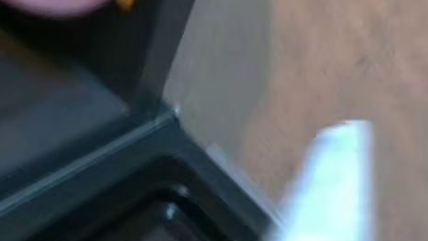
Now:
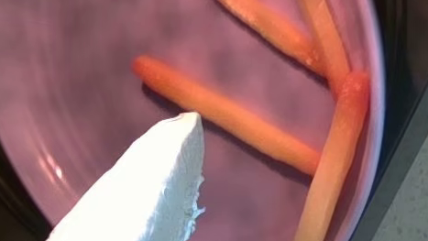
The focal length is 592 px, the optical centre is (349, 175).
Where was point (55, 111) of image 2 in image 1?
out of view
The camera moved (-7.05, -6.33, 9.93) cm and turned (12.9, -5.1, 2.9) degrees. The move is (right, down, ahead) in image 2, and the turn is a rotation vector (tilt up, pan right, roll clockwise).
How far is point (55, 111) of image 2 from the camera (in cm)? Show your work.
Match in image 1: out of view, so can't triangulate
Depth: about 26.6 cm
